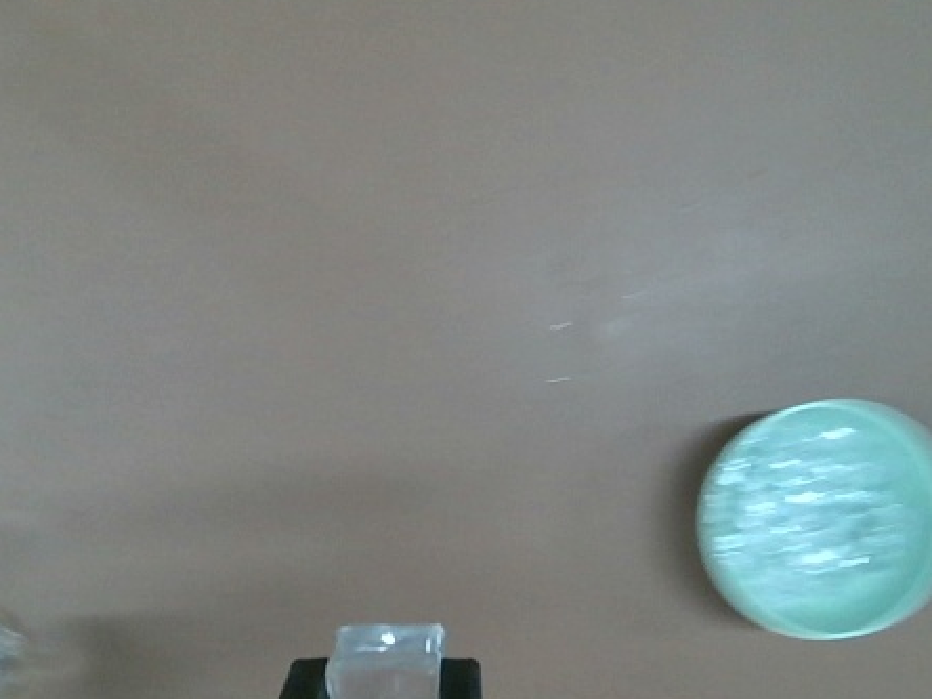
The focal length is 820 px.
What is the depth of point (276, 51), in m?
0.515
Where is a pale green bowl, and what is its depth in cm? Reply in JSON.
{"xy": [832, 504], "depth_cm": 48.2}
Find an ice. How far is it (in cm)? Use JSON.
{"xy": [383, 672], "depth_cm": 14.3}
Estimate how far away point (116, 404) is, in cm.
52.9
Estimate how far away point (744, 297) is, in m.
0.504
